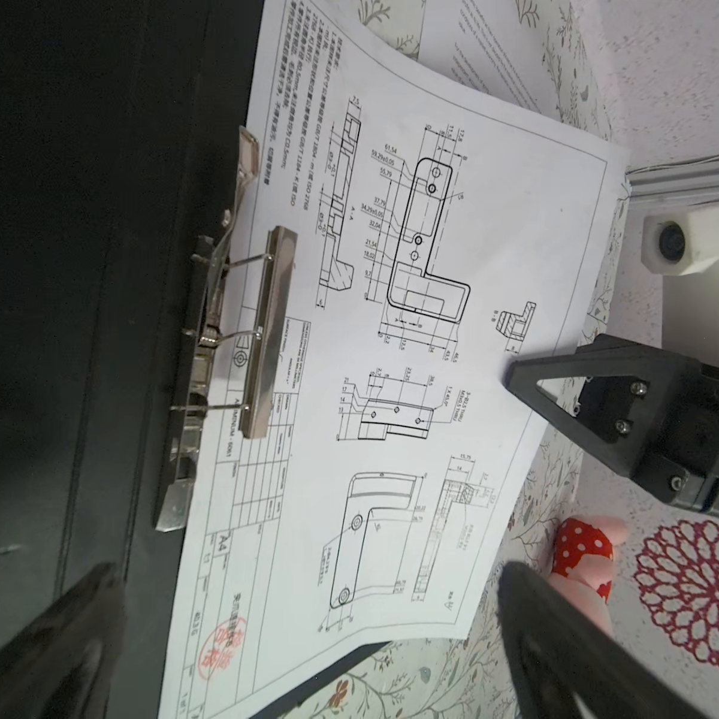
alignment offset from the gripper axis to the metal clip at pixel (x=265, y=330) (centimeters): left by 2 and up by 3
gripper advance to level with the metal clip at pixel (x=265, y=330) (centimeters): 7
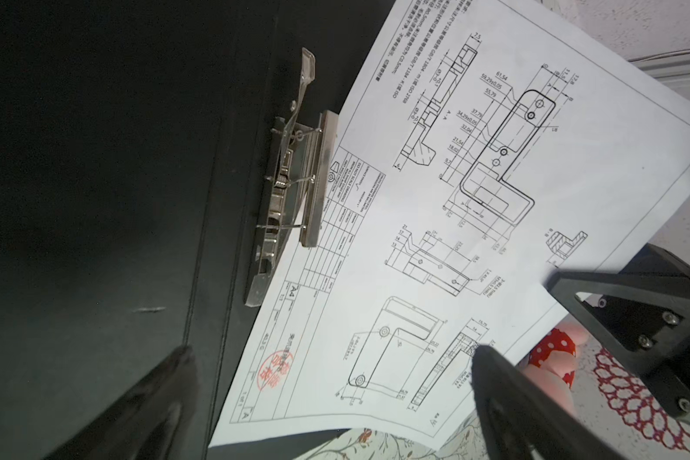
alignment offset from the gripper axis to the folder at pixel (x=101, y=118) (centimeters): left by 9 and up by 6
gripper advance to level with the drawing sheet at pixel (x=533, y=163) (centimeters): 11
